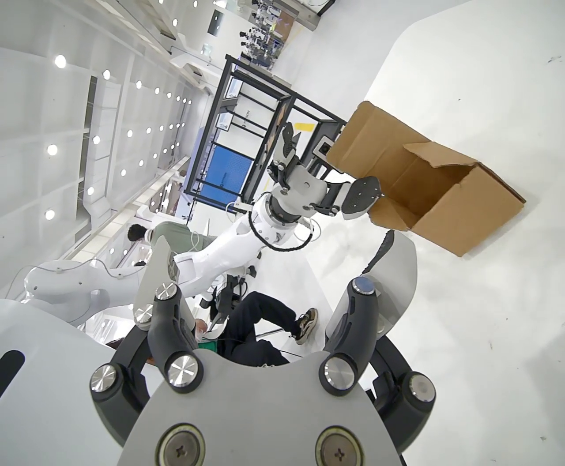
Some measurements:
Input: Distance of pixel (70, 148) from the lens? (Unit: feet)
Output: Approx. 11.2ft
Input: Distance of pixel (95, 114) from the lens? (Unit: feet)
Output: Approx. 12.2ft
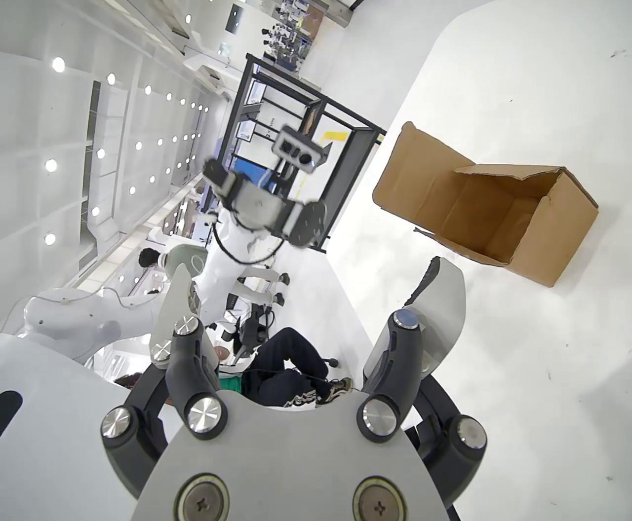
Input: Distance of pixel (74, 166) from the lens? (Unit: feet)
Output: Approx. 11.3ft
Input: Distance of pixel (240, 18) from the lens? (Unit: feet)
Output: Approx. 14.1ft
